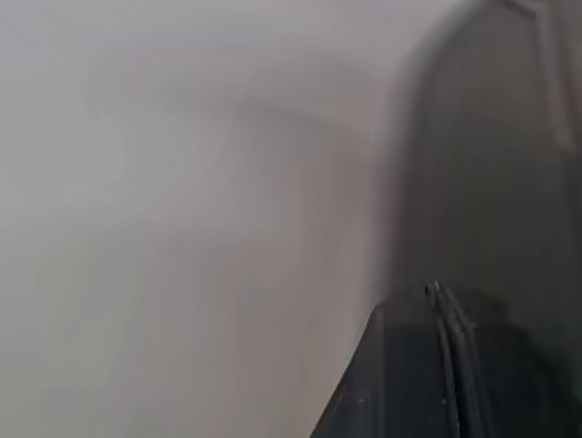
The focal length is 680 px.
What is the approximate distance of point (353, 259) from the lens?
0.586ft

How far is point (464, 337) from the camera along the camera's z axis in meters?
0.070

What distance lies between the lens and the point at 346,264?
177mm

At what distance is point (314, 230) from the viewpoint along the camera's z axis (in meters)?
0.182

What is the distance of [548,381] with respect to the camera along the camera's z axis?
6.5cm

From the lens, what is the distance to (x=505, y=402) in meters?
0.062

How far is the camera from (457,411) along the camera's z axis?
0.061 meters

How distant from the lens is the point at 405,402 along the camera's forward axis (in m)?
0.062

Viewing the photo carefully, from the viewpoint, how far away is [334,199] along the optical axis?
0.629 ft
